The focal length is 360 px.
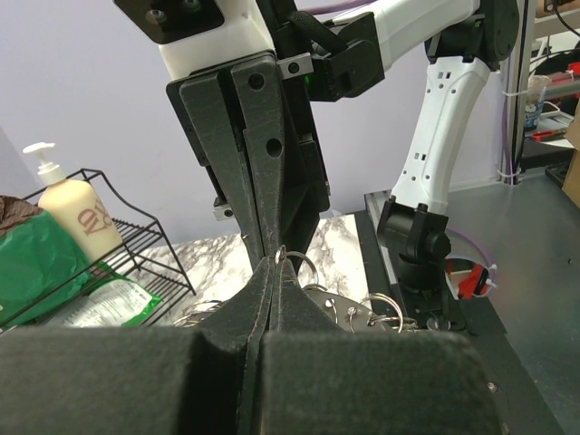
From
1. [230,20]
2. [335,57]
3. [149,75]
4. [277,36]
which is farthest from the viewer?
[149,75]

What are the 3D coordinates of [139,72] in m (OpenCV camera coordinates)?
(-0.300, -0.292, 0.690)

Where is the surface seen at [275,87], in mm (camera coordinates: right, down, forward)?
(-8, -65, 170)

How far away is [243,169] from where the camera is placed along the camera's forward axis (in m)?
0.18

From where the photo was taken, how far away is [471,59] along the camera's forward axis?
0.41 m

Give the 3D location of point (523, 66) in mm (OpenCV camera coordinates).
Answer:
(411, -277, 625)

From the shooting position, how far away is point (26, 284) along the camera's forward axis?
44.7 cm

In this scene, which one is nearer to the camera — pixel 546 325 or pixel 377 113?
pixel 546 325

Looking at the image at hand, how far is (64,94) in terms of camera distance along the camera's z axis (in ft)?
2.35

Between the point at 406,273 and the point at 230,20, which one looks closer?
the point at 230,20

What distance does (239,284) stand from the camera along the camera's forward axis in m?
0.66

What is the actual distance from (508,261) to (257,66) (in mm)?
546

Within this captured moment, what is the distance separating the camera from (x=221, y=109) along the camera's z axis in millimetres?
174

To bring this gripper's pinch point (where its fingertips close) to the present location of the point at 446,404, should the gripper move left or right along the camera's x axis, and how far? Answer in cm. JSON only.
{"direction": "right", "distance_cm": 1.9}

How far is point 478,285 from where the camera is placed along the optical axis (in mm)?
525

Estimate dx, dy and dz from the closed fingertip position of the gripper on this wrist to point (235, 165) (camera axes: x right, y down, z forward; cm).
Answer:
(-2.2, -4.7, 2.9)

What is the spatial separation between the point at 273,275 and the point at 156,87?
2.298 feet

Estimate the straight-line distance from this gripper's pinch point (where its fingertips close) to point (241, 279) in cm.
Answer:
53.8

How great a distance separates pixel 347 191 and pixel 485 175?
0.969 ft

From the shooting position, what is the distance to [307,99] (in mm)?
210

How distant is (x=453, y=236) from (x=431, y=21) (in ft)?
1.28

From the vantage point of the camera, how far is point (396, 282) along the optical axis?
1.882 feet

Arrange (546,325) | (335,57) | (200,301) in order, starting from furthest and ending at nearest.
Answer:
(200,301) > (546,325) > (335,57)

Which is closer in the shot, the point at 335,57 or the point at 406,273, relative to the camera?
the point at 335,57

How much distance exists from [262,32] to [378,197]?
0.66 metres

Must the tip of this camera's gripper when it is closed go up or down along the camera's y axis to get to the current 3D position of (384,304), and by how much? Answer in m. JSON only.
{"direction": "down", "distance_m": 0.106}

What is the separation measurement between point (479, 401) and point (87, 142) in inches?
35.12
